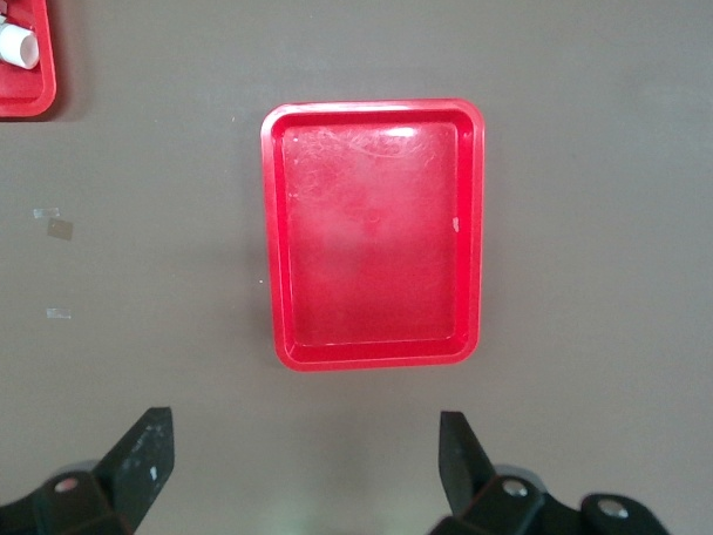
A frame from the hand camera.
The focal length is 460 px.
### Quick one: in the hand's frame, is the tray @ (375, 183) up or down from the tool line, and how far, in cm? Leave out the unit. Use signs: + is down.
-10.2

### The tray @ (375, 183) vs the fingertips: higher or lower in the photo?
higher

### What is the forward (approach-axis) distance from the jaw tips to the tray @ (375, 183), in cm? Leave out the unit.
42.3

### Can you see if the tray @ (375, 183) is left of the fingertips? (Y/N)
N

